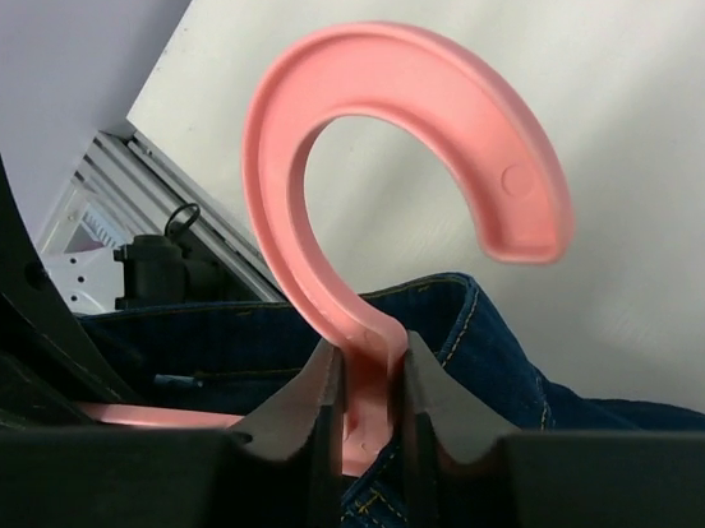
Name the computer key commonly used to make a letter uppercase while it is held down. The Shift key
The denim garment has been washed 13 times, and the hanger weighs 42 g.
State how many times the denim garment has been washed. The denim garment has been washed 13 times.
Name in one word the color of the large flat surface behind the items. White
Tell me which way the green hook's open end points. The hook is pink, not green; its end points down.
How much further from the camera does the point at (x=365, y=374) appear to be than the hook at (x=400, y=49)? 1.6 inches
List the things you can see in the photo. A pink hanger with a curved hook, dark blue denim clothing, gripper fingers, a pale flat surface, and some metal and black hardware at the left.
